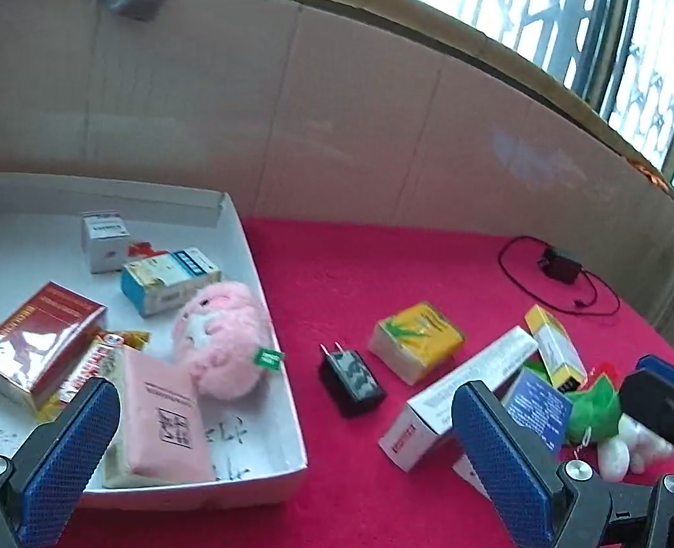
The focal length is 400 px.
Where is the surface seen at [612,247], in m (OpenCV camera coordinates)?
(0.802, -0.077, 0.965)

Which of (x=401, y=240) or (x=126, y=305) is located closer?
(x=126, y=305)

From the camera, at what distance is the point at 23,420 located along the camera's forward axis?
159 millimetres

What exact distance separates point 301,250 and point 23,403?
0.313 metres

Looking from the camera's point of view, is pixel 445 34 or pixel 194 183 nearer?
pixel 194 183

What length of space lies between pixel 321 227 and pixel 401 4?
1.004 ft

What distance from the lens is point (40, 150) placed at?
1.019ft

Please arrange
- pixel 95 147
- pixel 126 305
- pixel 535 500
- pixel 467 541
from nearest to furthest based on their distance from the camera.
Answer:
pixel 535 500, pixel 467 541, pixel 126 305, pixel 95 147

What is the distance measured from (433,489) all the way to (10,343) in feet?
0.889

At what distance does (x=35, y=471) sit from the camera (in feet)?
0.191

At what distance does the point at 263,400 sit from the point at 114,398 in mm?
138

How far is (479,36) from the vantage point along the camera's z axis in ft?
1.611

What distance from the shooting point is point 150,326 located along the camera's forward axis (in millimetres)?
258

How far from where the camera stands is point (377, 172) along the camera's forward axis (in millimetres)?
504

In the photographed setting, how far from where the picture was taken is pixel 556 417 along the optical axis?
0.773ft

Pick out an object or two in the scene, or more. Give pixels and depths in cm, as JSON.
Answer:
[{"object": "cardboard wall", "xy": [290, 110], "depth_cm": 41.2}, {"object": "pink plush", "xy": [225, 336], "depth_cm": 21.2}, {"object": "black plug", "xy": [353, 378], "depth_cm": 26.0}, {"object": "red box", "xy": [39, 336], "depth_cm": 18.5}, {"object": "pink packet", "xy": [160, 424], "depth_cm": 15.9}, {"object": "teal box", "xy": [170, 280], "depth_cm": 26.8}]

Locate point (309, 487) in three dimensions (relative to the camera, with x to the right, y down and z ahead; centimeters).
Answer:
(-1.2, 11.9, 20.2)

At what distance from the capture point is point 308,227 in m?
0.481
